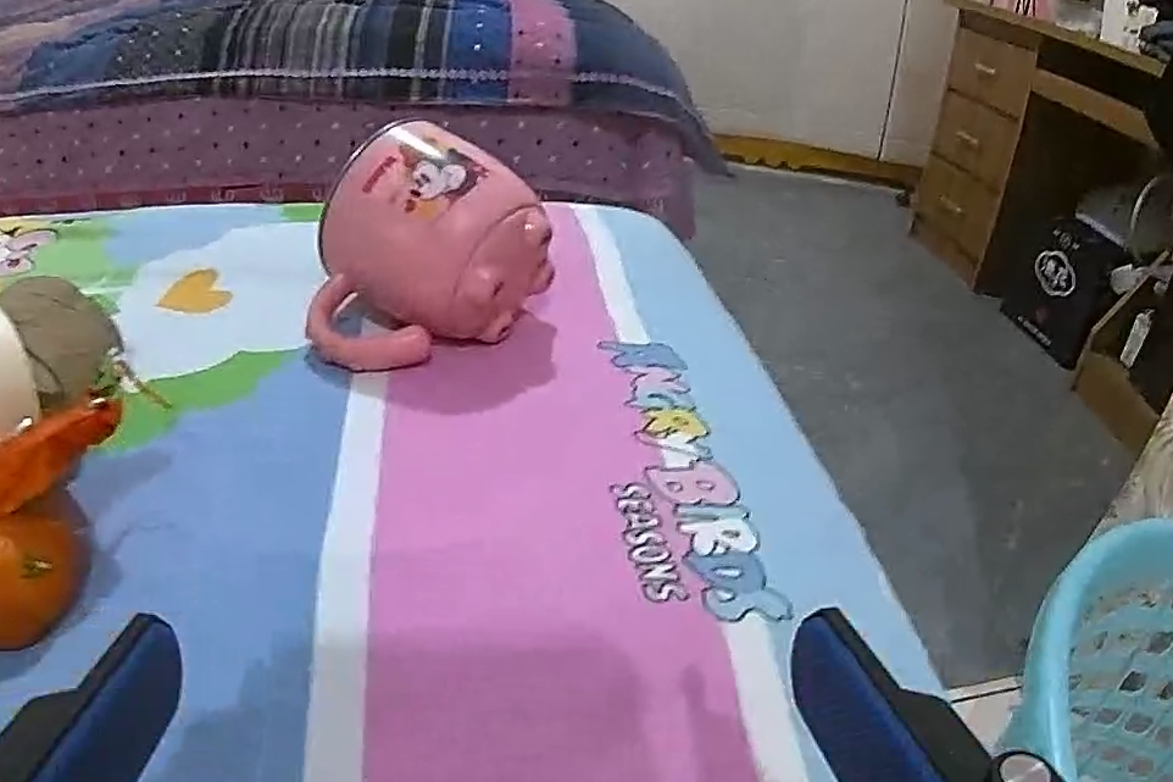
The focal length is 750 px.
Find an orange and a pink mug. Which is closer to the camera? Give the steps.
Orange: at (15, 572), depth ~ 16.3 cm
Pink mug: at (434, 231), depth ~ 26.4 cm
Compare the depths: 16.3 < 26.4
Closer to the camera: orange
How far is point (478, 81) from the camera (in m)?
0.94
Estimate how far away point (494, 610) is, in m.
0.19
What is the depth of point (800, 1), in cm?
206.0
